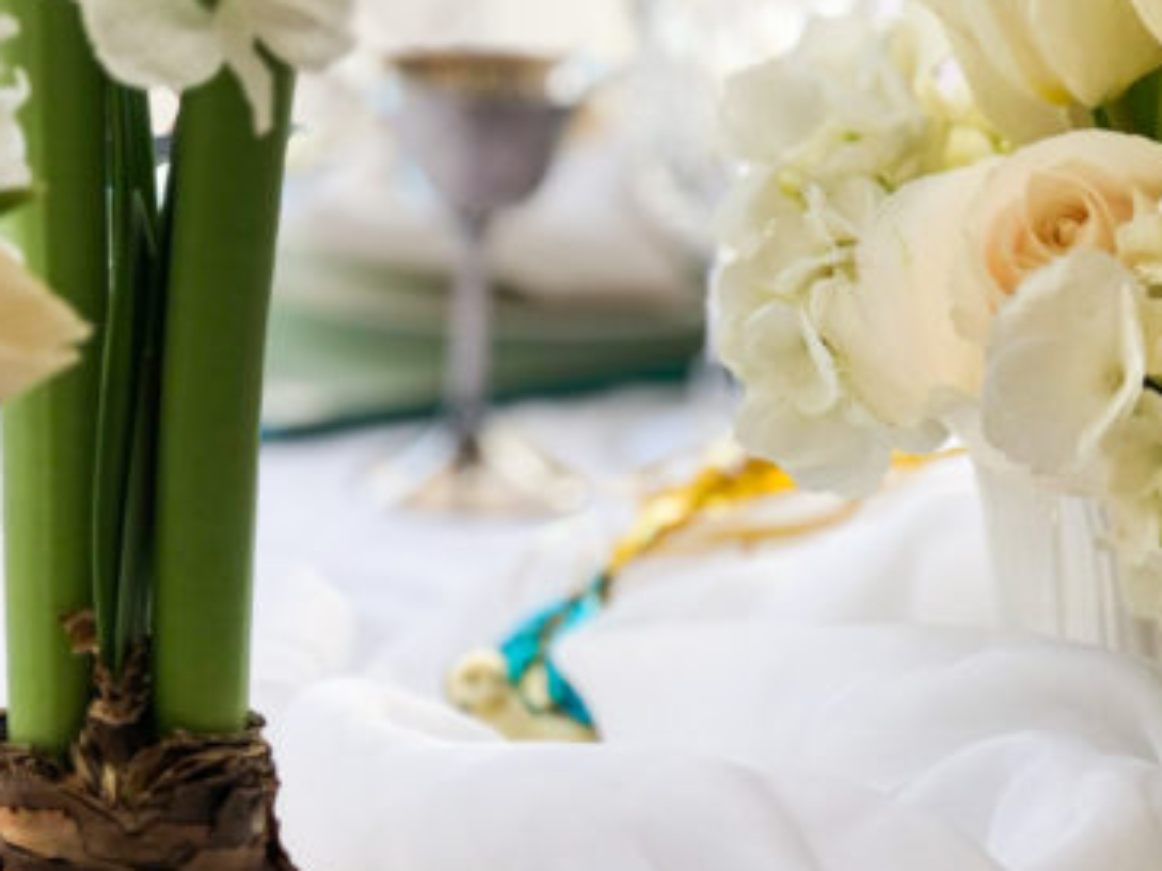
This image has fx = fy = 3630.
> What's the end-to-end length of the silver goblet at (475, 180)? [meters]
0.157m
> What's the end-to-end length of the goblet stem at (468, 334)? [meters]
0.089m
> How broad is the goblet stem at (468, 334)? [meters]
0.015m
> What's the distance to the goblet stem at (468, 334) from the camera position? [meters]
1.295m
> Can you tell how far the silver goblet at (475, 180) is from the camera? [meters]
1.259m
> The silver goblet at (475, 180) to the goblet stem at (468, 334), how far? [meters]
0.063m
